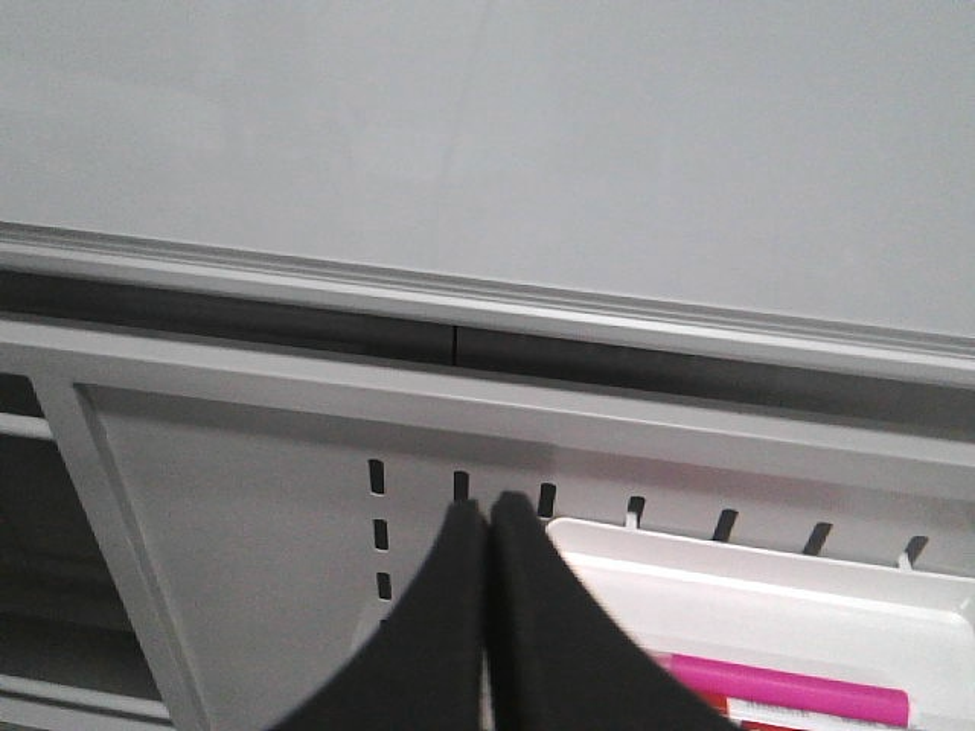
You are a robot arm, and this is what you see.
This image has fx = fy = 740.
**camera to the white tray seen at 762,611 distance pls
(Unit: centimeters)**
30.8 cm.

**distance from fingertips to the pink marker seen at 785,693 in centimeters?**
22.1 cm.

**Is the white tray seen at 762,611 higher or lower than the gripper's aim point in the wrist camera, and by what distance in centimeters?**
13.8 cm down.

**how far left or right do the fingers have to go to be in line with the white tray seen at 762,611
(Unit: centimeters)**
11.2 cm to the right.

